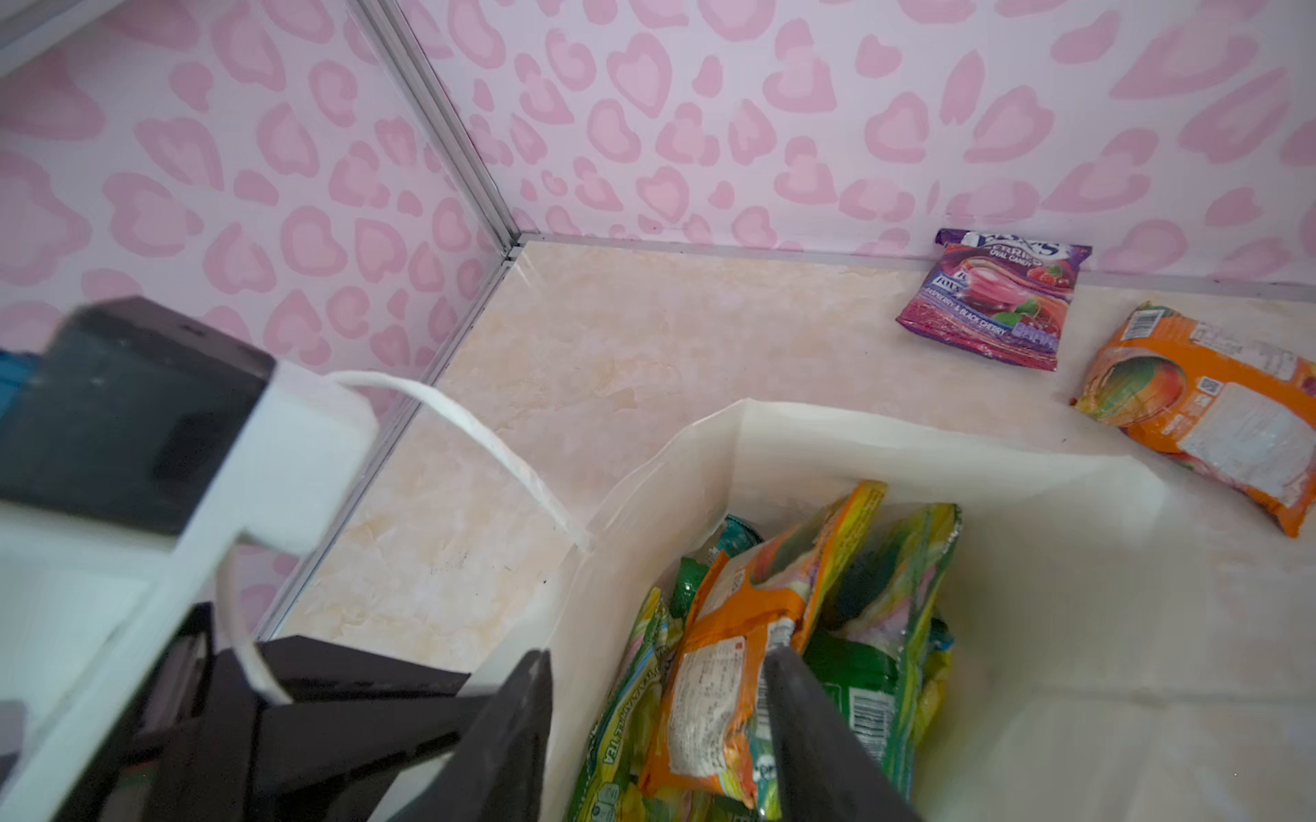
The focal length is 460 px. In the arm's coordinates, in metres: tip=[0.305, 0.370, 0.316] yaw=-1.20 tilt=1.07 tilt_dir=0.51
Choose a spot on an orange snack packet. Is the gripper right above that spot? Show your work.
Orange snack packet: pixel (733, 612)
Where the gripper would land: (725, 710)
Offset right in the picture ≈ 0.005 m
Offset up in the picture ≈ 0.038 m
Picture right, in the arm's axes = (cos(yaw), sin(yaw)) = (cos(-1.20), sin(-1.20)) = (0.362, -0.932)
Picture up, in the arm's axes = (-sin(yaw), cos(yaw)) = (0.932, 0.362)
Move = offset right × picture right + offset up × picture up = 0.005 × (0.362, -0.932) + 0.038 × (0.932, 0.362) = (0.037, 0.009) m
Target = tip + move = (0.305, 0.370) + (0.037, 0.009) = (0.342, 0.379) m
Length of the move = √(0.037² + 0.009²) = 0.038 m
Lined up (within 0.02 m)? 0.038 ≥ 0.02, so no
